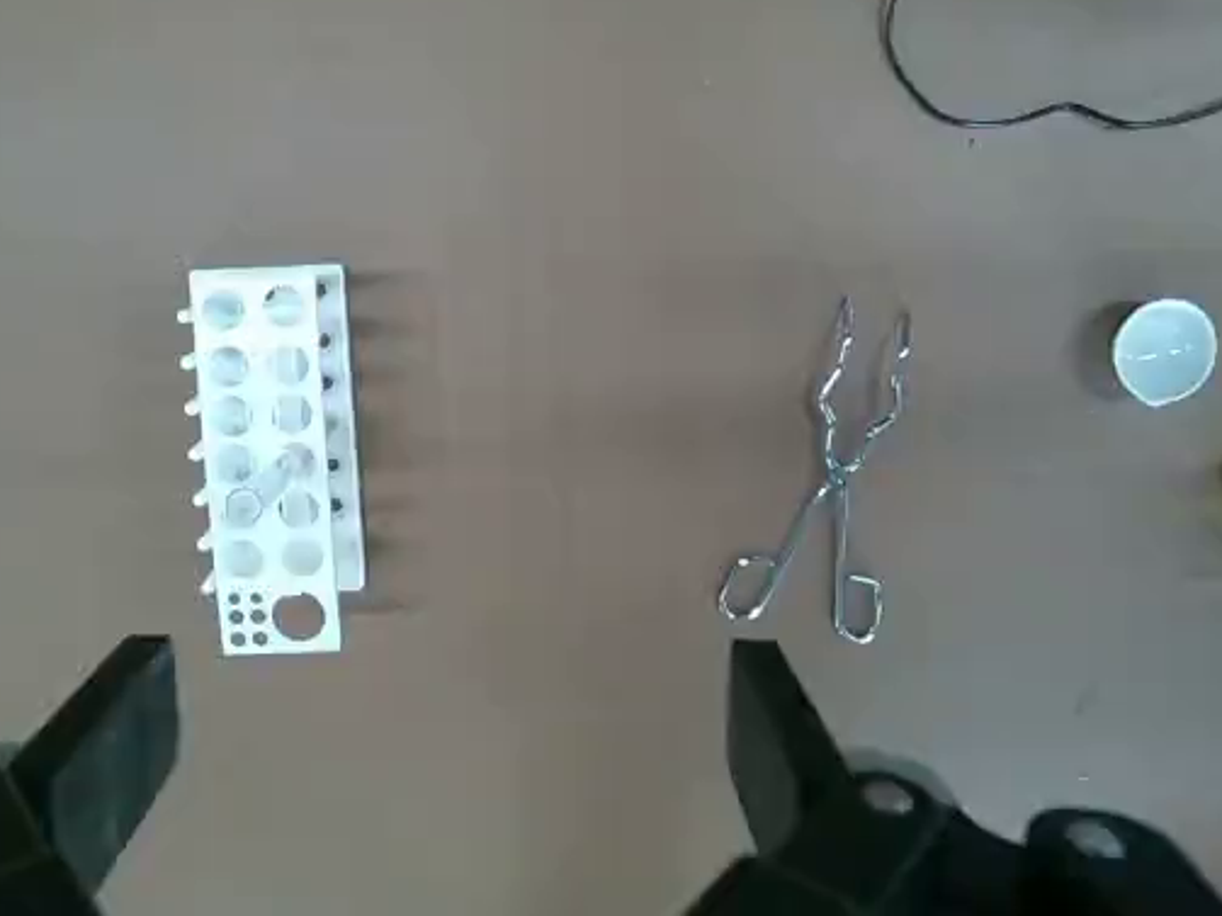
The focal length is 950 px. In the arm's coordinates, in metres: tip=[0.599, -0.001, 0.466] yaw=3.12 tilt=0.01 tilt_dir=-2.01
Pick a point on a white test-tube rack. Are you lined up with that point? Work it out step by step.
White test-tube rack: pixel (275, 455)
Going straight down, the gripper lands at: (505, 341)
Gap right in the image ≈ -0.130 m
Gap up in the image ≈ -0.055 m
Image right, in the arm's axes = (cos(yaw), sin(yaw)) = (cos(3.12), sin(3.12)) = (-1.000, 0.022)
Image up, in the arm's axes = (-sin(yaw), cos(yaw)) = (-0.022, -1.000)
Move = gap right × image right + gap up × image up = -0.130 × (-1.000, 0.022) + (-0.055) × (-0.022, -1.000) = (0.131, 0.052) m
Target = tip + move = (0.599, -0.001) + (0.131, 0.052) = (0.730, 0.051) m
Length of the move = √(0.131² + 0.052²) = 0.141 m
Lined up (within 0.02 m)? 0.141 ≥ 0.02, so no
